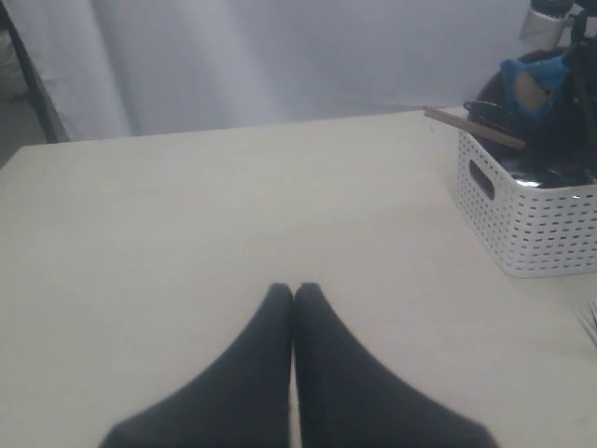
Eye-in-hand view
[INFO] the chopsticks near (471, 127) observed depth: 41.0 cm
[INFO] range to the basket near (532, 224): 35.1 cm
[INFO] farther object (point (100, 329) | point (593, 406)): point (100, 329)
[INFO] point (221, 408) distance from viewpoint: 6.1 cm
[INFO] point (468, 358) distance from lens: 33.6 cm
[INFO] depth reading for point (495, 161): 37.9 cm
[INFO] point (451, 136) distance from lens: 63.2 cm
